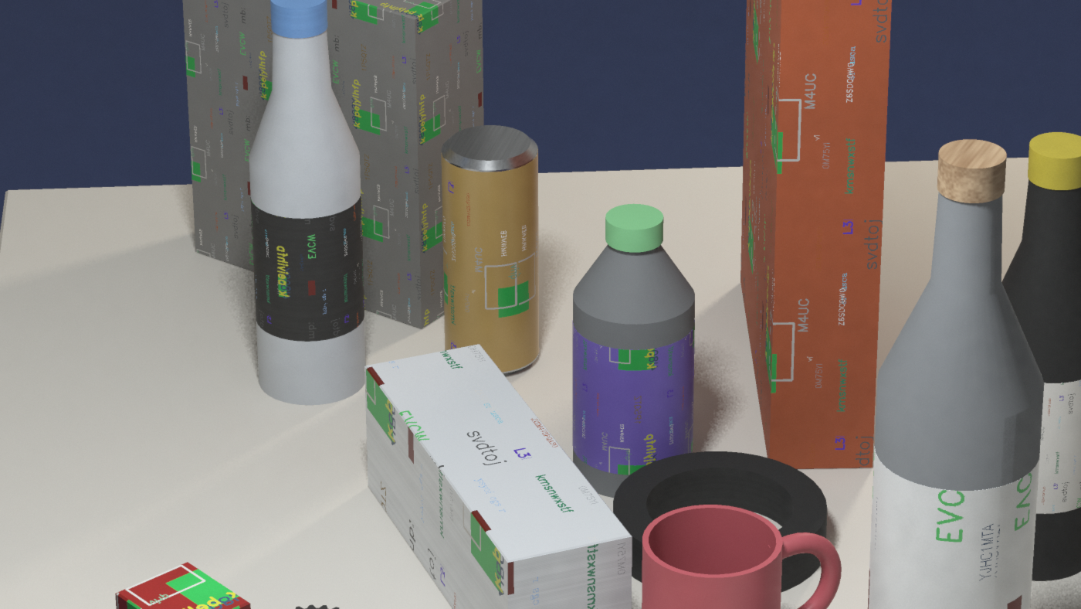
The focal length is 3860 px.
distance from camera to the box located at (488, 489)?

Roughly 1.90 meters from the viewpoint.

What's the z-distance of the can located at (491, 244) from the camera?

It's 2.11 meters away.

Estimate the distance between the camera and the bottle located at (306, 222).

Estimated at 2.08 meters.

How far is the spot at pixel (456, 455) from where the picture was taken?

The spot at pixel (456, 455) sits about 1.93 meters away.

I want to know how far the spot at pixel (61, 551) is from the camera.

About 2.00 meters.

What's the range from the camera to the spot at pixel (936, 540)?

Its depth is about 1.77 meters.

